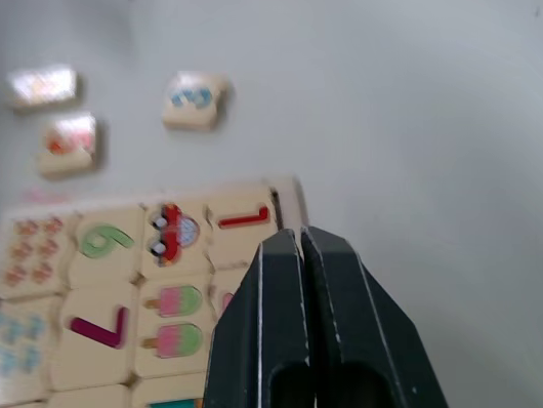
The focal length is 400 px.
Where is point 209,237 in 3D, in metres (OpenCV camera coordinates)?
(-0.024, 0.013, 0.155)

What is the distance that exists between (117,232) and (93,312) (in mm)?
34

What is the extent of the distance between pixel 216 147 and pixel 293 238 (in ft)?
0.359

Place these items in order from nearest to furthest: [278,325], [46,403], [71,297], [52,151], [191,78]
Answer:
[278,325] → [46,403] → [71,297] → [52,151] → [191,78]

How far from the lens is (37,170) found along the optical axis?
183 mm

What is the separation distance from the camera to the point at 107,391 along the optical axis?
0.123 meters

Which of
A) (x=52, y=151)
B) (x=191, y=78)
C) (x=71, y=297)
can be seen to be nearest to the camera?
(x=71, y=297)

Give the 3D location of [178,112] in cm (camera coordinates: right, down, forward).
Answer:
(-4.7, -4.6, 20.0)

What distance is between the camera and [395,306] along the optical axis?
0.069m

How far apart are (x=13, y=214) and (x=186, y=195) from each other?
0.077 meters

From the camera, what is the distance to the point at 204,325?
13.4 centimetres

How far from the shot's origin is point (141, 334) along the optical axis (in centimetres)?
13.3

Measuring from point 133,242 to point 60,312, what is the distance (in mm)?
36

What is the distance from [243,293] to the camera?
7.2cm

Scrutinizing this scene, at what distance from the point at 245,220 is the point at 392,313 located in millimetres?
97

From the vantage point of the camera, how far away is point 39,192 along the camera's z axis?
17.6 cm

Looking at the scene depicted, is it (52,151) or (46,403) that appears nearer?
(46,403)

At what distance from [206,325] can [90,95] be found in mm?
150

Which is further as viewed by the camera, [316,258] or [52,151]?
[52,151]

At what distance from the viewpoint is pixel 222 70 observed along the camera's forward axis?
222 mm

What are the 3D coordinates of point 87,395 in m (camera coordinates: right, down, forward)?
(-0.058, 0.061, 0.122)

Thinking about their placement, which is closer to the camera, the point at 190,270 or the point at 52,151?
the point at 190,270

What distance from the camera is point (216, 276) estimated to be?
14.5 centimetres
